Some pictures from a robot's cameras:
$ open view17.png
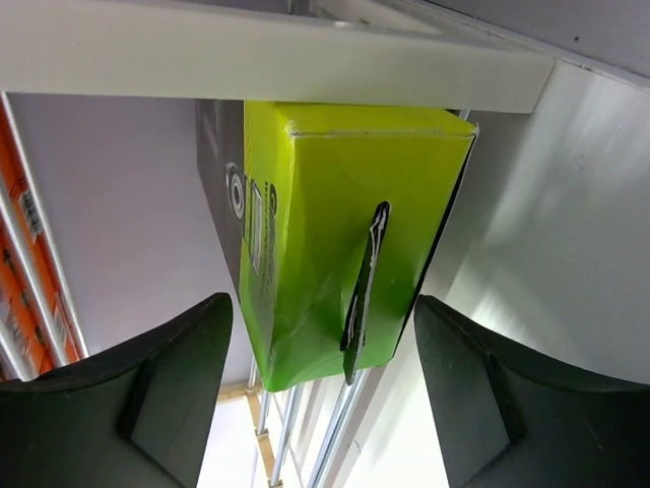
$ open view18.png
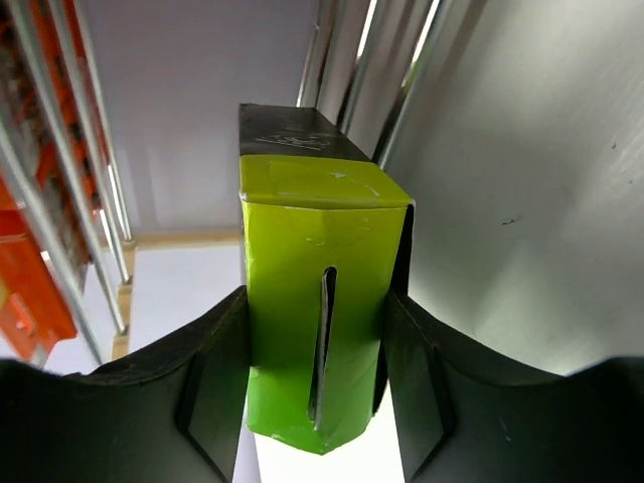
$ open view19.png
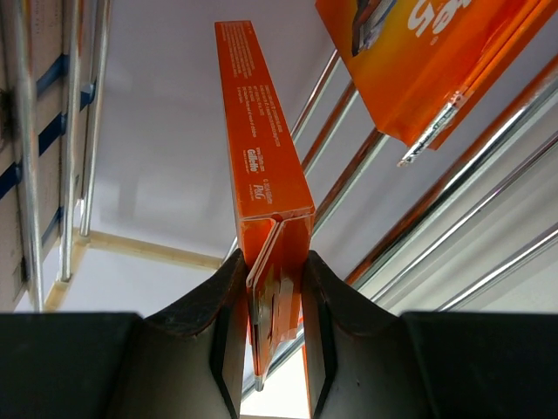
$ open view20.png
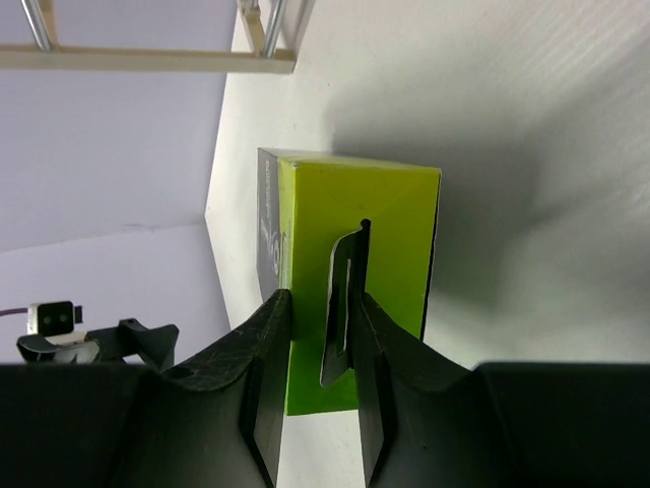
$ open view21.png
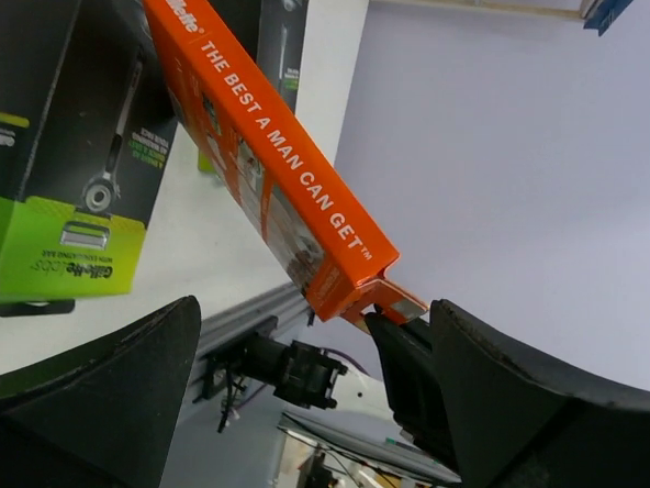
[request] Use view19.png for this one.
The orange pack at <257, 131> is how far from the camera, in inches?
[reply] 5.4 in
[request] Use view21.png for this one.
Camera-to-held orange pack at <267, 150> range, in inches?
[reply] 7.4 in
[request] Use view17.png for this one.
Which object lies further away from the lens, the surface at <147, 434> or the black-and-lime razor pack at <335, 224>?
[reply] The black-and-lime razor pack at <335, 224>
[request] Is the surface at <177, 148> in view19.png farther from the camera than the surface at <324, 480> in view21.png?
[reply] No
